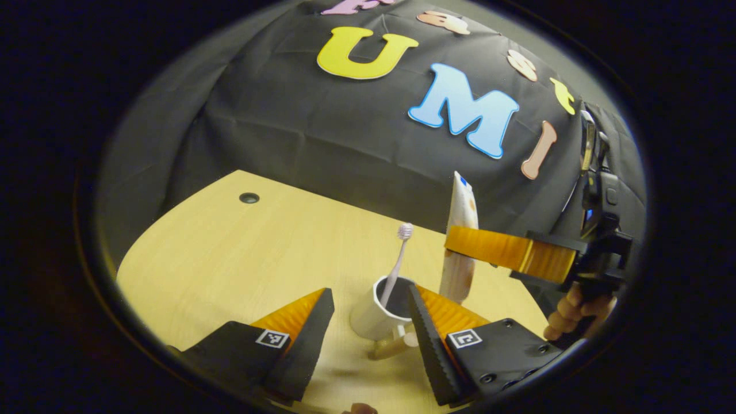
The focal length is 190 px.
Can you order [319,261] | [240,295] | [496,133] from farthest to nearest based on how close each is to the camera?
1. [496,133]
2. [319,261]
3. [240,295]

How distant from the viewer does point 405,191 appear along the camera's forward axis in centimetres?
61.1

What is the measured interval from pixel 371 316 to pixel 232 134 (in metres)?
0.765

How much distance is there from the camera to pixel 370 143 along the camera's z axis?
0.537 meters

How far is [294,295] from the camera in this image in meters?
0.260

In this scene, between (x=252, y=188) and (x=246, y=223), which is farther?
(x=252, y=188)

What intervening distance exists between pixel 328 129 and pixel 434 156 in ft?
1.170

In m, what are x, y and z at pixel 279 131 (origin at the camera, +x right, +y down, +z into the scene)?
(-0.300, -0.304, 0.509)

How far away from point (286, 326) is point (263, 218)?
15.43 inches

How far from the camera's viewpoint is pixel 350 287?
0.322m

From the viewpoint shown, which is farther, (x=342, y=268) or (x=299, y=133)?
(x=299, y=133)

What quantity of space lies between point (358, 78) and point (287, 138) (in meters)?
0.322

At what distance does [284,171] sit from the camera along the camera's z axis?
1.890ft

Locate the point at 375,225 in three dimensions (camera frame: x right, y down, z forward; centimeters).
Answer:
(2.0, 4.8, 57.1)

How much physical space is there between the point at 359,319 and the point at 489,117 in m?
0.749

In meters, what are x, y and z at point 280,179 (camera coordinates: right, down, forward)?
(-0.311, -0.130, 0.590)

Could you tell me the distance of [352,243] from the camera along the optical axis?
451 millimetres

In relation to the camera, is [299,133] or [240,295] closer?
[240,295]

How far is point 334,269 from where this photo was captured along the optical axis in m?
0.351

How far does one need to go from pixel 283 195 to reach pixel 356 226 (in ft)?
0.839

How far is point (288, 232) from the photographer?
398mm

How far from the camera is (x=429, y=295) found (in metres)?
0.121

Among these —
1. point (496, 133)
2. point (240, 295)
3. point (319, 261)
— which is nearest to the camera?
point (240, 295)
